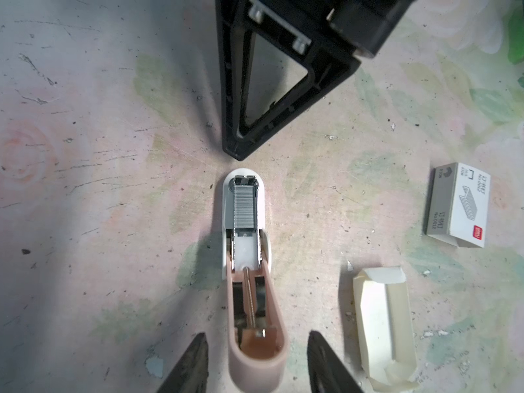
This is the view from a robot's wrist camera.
If I want the jaws centered on the red square vertically in the wrist view, how far up or down do I go in inches? Just the number. Use signs: + is down. -0.2
Operator question: is the red square on the right of the gripper? yes
how much further does the gripper need to advance to be level with the red square
Answer in inches. Just the number. 2.9
